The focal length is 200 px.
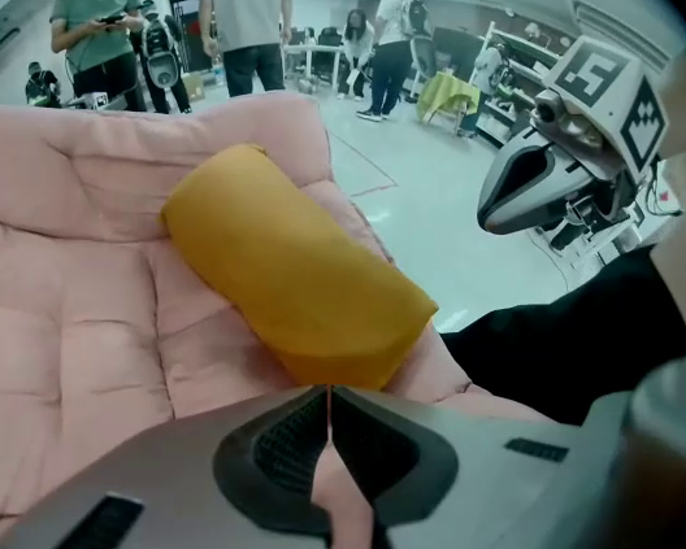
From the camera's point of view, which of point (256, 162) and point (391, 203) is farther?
point (391, 203)

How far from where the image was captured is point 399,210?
3.923 feet

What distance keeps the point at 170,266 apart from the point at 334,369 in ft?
0.974

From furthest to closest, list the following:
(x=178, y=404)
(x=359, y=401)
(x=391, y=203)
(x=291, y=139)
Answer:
1. (x=391, y=203)
2. (x=291, y=139)
3. (x=178, y=404)
4. (x=359, y=401)

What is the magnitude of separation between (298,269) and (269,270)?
0.095 feet

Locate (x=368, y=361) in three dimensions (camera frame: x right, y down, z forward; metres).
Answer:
(0.025, 0.083, 0.177)

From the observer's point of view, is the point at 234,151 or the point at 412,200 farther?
the point at 412,200

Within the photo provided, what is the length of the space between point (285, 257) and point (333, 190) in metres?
0.225

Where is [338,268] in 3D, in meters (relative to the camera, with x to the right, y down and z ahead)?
(-0.004, -0.006, 0.189)

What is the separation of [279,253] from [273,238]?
0.69 inches

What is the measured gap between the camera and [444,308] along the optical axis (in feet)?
3.023

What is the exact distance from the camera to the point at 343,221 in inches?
13.24

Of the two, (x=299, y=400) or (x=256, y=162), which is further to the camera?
(x=256, y=162)

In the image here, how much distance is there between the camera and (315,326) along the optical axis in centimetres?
18.1

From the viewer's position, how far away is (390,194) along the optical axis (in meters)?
1.268

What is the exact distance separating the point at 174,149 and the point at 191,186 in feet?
0.282

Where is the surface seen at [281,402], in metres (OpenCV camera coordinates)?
(-0.029, 0.061, 0.079)

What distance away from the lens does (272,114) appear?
0.825 ft

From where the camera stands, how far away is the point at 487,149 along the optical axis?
2.441 m

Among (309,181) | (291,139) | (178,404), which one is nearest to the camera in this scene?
(178,404)

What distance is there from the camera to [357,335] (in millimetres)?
180

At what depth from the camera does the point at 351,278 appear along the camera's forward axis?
0.189m

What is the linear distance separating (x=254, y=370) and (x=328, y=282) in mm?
156
